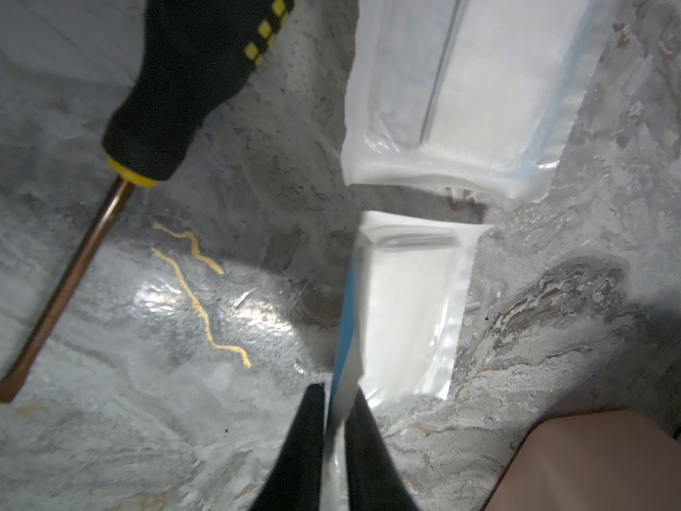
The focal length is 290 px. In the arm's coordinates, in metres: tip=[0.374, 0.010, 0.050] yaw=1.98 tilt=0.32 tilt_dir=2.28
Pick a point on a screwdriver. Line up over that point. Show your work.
Screwdriver: pixel (173, 88)
Spot straight below the gripper: (309, 326)
Gap right in the picture ≈ -0.035 m
Gap up in the picture ≈ 0.089 m
Picture right, in the arm's axes = (cos(yaw), sin(yaw)) = (cos(1.98), sin(1.98)) = (-0.398, 0.917)
Picture up, in the arm's axes = (-sin(yaw), cos(yaw)) = (-0.917, -0.398)
Move = gap right × picture right + gap up × picture up = -0.035 × (-0.398, 0.917) + 0.089 × (-0.917, -0.398) = (-0.068, -0.068) m
New position = tip + move = (0.374, 0.010) + (-0.068, -0.068) = (0.306, -0.058) m
Distance to move = √((-0.068)² + (-0.068)²) = 0.096 m
Lined up to begin with (within 0.02 m)? 0.096 ≥ 0.02, so no
